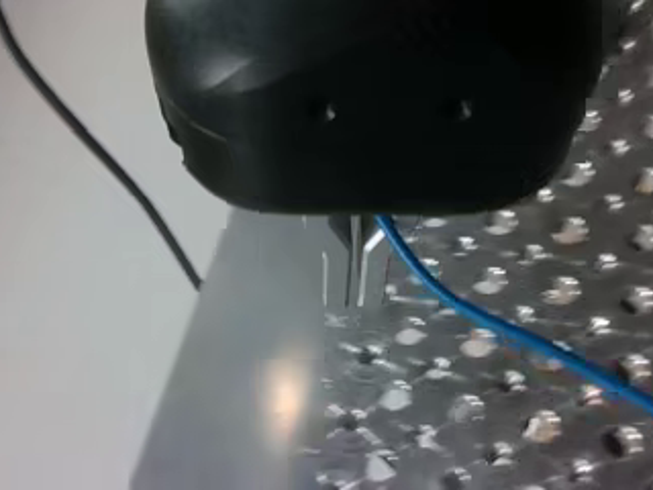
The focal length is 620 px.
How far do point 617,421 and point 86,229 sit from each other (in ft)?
0.635

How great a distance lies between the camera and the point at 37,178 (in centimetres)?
25.8

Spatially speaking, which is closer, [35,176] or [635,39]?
[635,39]

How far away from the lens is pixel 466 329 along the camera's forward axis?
0.186 m

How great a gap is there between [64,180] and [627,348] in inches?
8.42

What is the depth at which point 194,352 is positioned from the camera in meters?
0.202

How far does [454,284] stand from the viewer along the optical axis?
0.193 metres

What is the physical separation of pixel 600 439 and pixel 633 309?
0.127 feet

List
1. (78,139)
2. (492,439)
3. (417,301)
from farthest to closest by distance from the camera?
(78,139) → (417,301) → (492,439)

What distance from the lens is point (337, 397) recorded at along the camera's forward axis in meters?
0.185

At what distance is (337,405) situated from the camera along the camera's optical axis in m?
0.183

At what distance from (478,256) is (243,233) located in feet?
0.262

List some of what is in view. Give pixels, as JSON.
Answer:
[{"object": "cable", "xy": [521, 337]}, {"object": "black wire", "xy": [90, 143]}]

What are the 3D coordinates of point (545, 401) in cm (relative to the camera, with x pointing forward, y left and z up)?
(17.3, -6.1, -4.3)

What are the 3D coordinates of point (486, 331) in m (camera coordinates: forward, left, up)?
(0.184, -0.047, -0.026)

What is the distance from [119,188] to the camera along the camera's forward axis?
24.3 cm

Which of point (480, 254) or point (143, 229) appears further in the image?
point (143, 229)

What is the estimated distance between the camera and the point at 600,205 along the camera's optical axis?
195 millimetres
